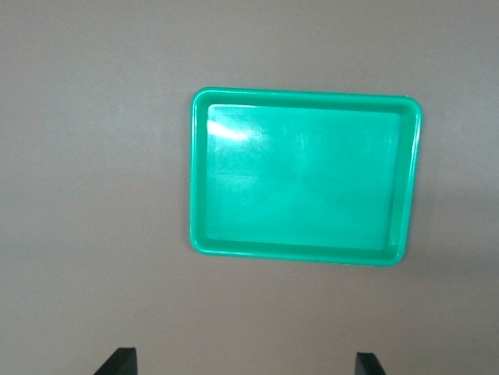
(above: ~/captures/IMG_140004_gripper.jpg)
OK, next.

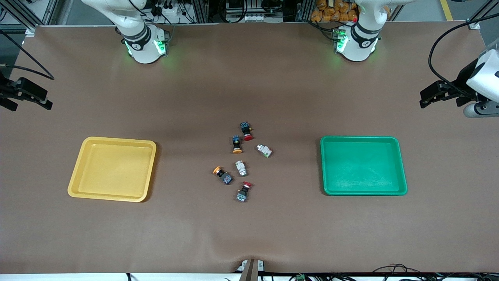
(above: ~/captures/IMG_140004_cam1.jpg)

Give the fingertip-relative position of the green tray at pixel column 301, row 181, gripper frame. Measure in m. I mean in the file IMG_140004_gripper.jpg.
Go 0.059m right, 0.107m up and 0.428m forward.

